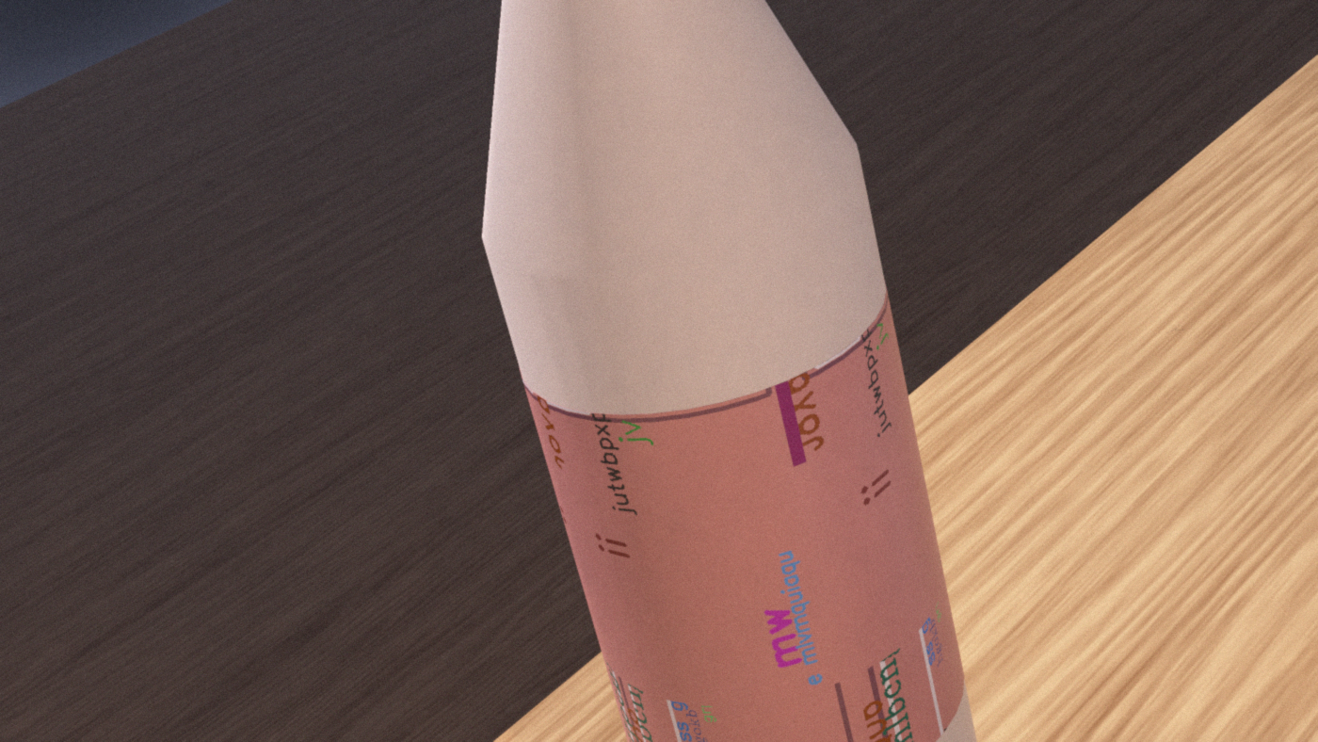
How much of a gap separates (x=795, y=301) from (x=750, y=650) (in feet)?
0.190

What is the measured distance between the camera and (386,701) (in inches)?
87.49

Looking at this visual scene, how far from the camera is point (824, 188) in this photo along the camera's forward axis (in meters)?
0.302

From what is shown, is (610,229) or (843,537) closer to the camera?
(610,229)

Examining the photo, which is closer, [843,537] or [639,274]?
[639,274]

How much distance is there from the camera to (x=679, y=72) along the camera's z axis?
292 millimetres

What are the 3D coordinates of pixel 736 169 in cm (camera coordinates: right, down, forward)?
(1.1, -2.9, 29.4)

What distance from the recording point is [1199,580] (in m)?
0.436

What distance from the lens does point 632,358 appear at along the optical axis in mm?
302

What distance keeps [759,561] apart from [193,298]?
3.247m

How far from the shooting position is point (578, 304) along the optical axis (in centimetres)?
30.1

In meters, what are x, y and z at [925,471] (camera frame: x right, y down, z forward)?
(0.065, 0.024, 0.503)

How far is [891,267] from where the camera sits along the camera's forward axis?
2.923 m

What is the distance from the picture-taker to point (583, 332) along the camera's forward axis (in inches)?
11.94

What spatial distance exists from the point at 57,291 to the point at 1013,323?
3302mm

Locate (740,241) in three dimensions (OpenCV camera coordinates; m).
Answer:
(0.012, -0.018, 0.295)

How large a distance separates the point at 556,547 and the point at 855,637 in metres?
2.119

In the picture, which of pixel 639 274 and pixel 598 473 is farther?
pixel 598 473

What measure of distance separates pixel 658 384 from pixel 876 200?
9.471 ft

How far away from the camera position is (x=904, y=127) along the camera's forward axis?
3409 mm

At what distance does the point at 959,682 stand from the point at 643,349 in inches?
3.64
